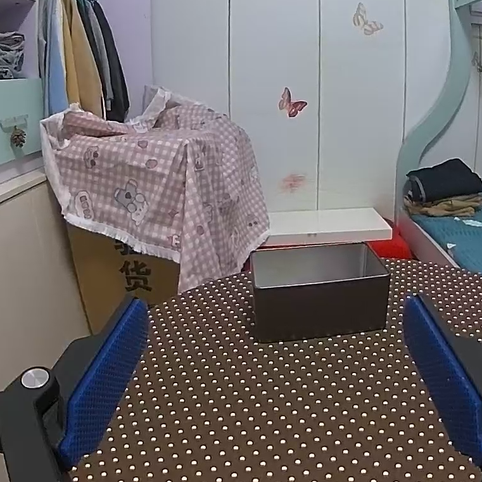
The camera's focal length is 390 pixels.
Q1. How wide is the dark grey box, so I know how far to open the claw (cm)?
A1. 14.2 cm

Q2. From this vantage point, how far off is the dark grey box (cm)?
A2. 38.6 cm

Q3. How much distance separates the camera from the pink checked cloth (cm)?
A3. 99.9 cm

